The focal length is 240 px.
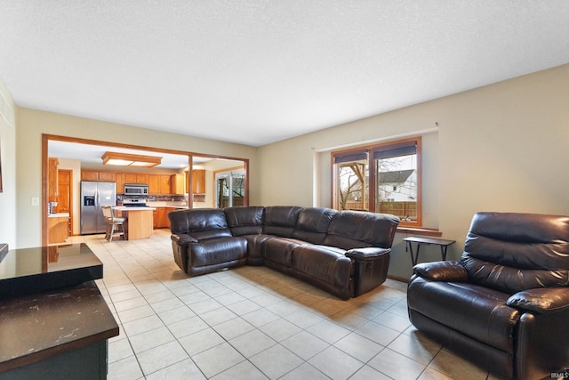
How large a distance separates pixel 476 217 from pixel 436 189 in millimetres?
812

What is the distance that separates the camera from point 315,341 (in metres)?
2.05

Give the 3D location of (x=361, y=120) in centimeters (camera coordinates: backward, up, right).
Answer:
(-404, 115, 128)

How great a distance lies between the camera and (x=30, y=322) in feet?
2.77

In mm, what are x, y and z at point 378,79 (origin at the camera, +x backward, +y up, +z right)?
(-2664, 1207, 1027)

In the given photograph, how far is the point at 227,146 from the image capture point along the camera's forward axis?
18.9ft

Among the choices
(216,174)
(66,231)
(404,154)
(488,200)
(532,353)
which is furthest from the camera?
(216,174)

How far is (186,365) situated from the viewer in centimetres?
177

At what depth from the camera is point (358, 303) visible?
2775 mm

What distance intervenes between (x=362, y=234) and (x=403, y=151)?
1.41 meters

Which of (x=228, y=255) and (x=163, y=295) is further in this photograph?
(x=228, y=255)

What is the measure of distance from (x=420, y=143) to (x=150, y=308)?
400 centimetres

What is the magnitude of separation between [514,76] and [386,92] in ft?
4.17

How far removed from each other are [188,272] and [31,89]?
9.81 feet

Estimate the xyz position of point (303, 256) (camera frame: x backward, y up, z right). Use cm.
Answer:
(-330, -91, 26)

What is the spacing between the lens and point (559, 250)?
2.01m

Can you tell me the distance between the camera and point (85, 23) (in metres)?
1.80

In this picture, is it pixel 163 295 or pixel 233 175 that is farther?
pixel 233 175

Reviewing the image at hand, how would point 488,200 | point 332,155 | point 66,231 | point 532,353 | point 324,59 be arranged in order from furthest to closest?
1. point 66,231
2. point 332,155
3. point 488,200
4. point 324,59
5. point 532,353

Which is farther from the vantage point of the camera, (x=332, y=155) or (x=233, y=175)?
(x=233, y=175)

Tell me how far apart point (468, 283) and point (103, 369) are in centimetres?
280

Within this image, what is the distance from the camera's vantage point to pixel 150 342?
6.69ft

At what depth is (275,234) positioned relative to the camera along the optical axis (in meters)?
4.73
